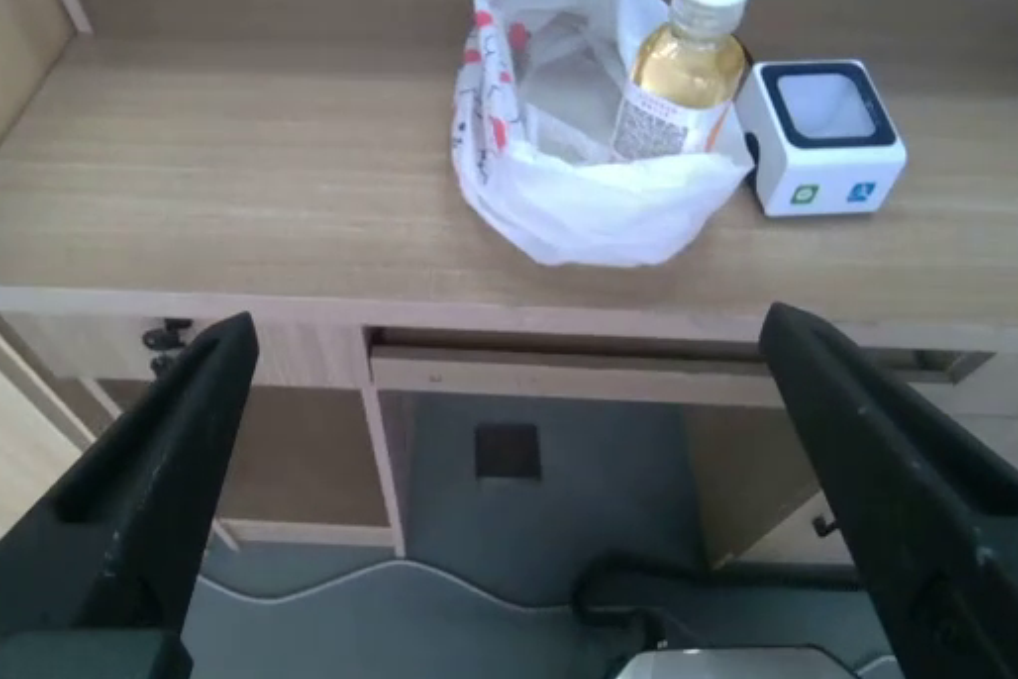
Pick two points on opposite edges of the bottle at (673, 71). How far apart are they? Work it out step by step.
Physical size: about 6.0 cm
Edges: (638, 58), (733, 93)
Size in pixels = sqrt((733 - 638)^2 + (93 - 58)^2) = 101 px
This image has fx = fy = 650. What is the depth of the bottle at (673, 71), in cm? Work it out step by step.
Distance = focal length * physical size / size in pixels = 650 * 6.0 / 101 = 38.6 cm
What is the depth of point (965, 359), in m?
0.52
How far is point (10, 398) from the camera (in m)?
0.61
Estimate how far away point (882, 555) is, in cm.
9.3
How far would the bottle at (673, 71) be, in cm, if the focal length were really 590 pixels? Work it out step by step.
Distance = focal length * physical size / size in pixels = 590 * 6.0 / 101 = 35.0 cm
